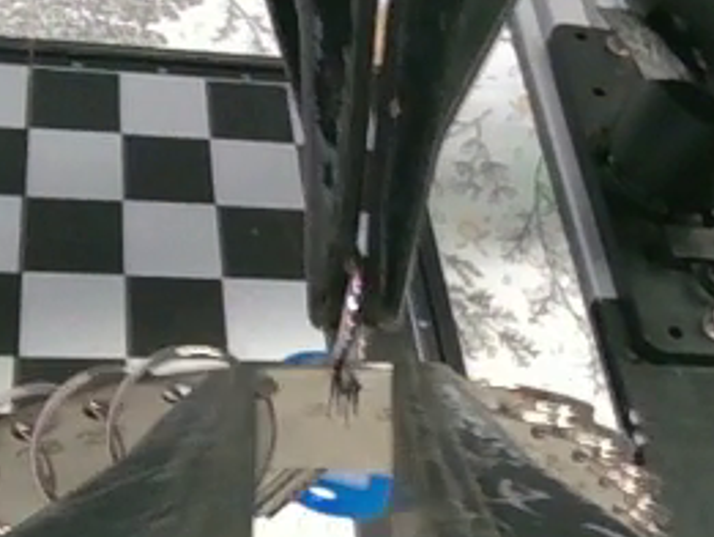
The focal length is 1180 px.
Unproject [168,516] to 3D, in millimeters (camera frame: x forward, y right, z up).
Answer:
(94, -15, -20)

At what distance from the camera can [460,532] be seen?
9.0 cm

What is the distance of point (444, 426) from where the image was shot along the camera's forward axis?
0.11m

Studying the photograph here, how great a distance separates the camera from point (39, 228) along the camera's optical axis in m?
0.42

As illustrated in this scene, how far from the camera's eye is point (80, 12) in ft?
1.75

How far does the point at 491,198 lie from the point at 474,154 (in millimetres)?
27

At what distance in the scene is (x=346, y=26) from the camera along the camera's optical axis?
14.0 cm

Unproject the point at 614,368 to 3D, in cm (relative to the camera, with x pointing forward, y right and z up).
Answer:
(47.4, 10.2, -4.0)

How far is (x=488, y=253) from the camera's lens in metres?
0.50

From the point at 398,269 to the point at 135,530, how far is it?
0.07 m

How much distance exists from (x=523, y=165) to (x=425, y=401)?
42.1cm

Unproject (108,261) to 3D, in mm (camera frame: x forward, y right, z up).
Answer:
(423, -90, 3)

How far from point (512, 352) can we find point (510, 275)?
39 mm

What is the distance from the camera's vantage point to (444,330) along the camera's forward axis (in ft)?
1.46

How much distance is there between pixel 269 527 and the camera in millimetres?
373

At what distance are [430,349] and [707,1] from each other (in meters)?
0.17

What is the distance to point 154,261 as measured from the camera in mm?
428
